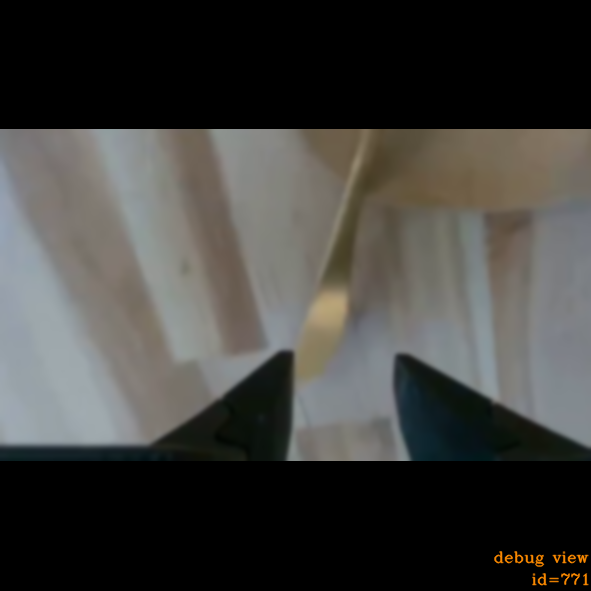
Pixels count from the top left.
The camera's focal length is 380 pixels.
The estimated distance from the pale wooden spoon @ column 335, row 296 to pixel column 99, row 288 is 10.1 centimetres.
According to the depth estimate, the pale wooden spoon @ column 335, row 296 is 14.8 centimetres from the camera.
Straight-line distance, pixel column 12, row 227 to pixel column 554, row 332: 22.3 centimetres.
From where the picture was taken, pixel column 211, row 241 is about 15.0 centimetres away.
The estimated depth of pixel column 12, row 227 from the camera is 16.3 centimetres.
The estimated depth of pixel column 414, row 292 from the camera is 14.2 centimetres.
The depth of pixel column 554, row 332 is 13.8 centimetres.
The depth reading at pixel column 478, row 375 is 14.7 centimetres.
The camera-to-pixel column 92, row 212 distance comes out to 15.5 centimetres.
